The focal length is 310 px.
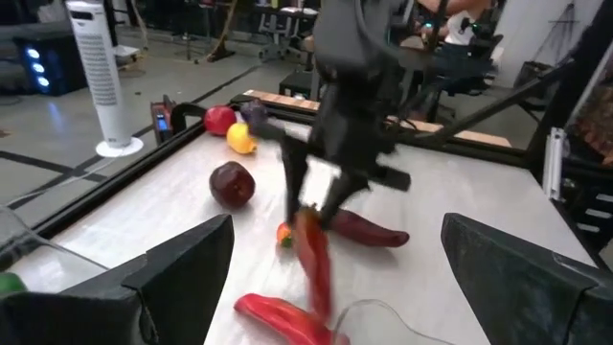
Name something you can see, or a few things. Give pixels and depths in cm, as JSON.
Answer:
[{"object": "dark red pepper", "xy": [372, 230], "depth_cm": 42.2}]

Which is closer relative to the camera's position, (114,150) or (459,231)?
(459,231)

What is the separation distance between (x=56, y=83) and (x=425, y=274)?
11.616 feet

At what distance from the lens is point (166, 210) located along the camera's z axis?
45.6cm

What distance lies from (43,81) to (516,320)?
371.9 centimetres

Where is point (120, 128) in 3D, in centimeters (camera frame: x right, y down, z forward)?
(-127.1, -31.1, 206.6)

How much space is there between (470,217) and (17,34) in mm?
3625

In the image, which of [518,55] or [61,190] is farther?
[518,55]

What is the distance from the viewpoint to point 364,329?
13.11 inches

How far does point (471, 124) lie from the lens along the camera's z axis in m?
0.701

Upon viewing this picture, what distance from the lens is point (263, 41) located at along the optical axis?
16.626ft

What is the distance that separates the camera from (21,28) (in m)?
2.712

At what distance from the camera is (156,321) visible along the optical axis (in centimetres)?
6.3

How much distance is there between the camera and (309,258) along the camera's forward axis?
1.001 ft

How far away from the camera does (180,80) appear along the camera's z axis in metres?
3.497

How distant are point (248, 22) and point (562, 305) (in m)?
5.447

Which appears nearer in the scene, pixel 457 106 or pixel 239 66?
pixel 457 106

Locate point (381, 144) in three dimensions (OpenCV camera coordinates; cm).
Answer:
(6.4, -2.8, 27.7)
